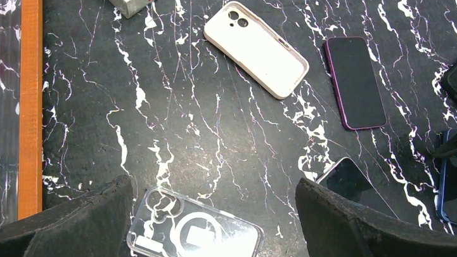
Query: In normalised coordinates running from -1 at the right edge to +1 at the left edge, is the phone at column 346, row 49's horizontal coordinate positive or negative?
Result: negative
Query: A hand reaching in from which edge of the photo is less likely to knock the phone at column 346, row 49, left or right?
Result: left
